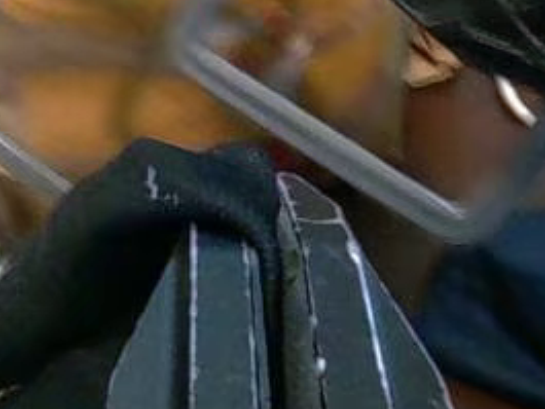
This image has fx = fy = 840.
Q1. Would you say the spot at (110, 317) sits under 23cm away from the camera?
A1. yes

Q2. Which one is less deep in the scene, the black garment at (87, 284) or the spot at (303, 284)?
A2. the spot at (303, 284)

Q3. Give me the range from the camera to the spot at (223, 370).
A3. 7.0cm

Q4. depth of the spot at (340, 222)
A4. 8.6cm

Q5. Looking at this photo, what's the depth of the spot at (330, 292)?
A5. 7.7cm

